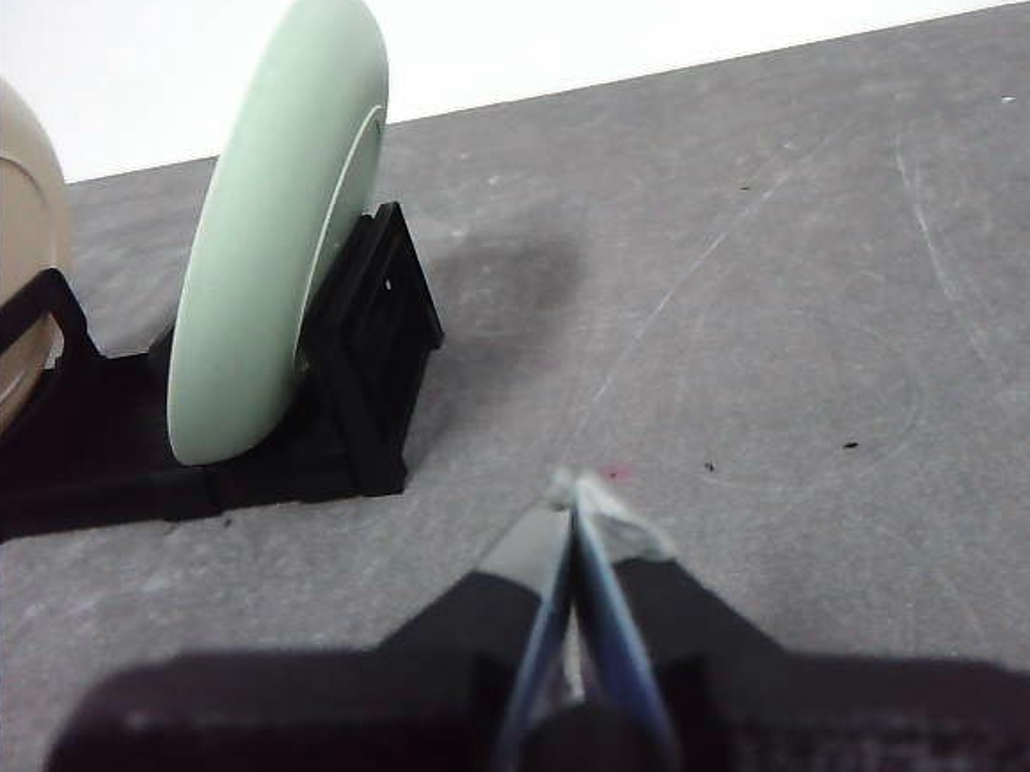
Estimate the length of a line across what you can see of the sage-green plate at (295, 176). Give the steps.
True span ≈ 17.7 cm
Opposite edges: (185, 461), (361, 2)
Span in pixels = √((361 - 185)² + (461 - 2)²) = 492 px
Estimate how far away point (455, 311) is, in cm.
44.1
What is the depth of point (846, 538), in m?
0.26
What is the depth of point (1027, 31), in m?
0.63
